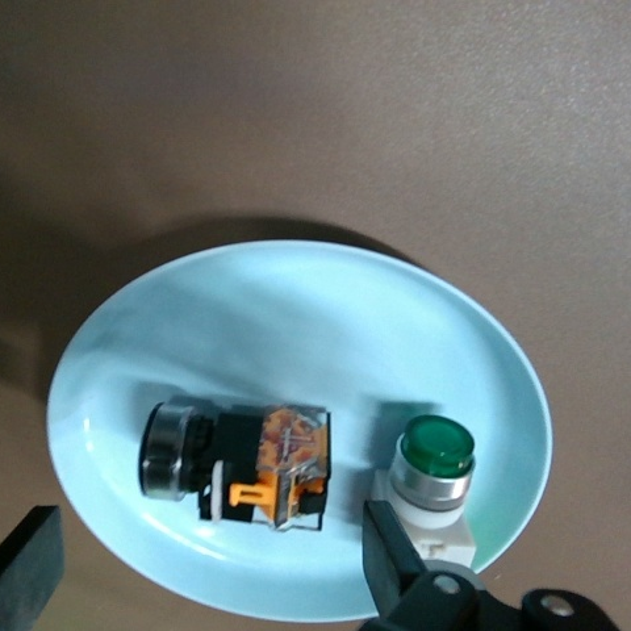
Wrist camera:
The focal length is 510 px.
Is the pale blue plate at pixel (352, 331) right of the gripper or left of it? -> Right, no doubt.
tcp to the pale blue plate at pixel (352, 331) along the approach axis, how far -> 0.6 in forward.
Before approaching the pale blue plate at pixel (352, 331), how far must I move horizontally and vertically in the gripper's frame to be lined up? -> It's 1.8 in right and 2.3 in up in the gripper's frame.
